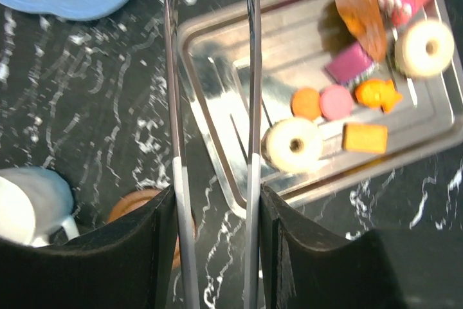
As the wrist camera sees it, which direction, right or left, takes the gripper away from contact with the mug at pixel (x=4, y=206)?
Right
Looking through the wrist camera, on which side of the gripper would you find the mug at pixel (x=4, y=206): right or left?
Left
